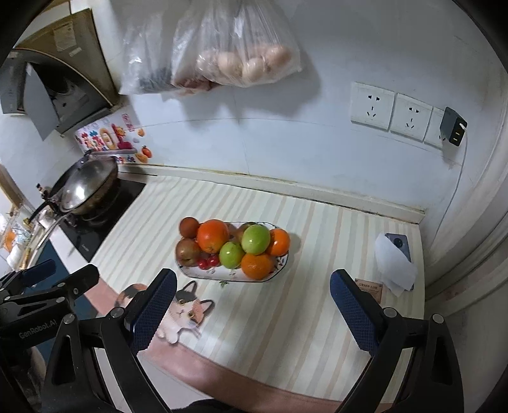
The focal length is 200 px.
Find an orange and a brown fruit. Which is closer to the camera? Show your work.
Orange: pixel (256, 267), depth ≈ 38.1 cm
Brown fruit: pixel (189, 225), depth ≈ 45.2 cm
Compare the depths: 38.1 < 45.2
Answer: orange
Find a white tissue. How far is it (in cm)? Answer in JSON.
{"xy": [399, 273], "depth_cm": 33.5}
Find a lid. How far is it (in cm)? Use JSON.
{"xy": [90, 175], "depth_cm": 53.2}
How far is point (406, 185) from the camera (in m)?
0.382
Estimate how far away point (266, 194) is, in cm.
58.2
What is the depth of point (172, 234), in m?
0.536
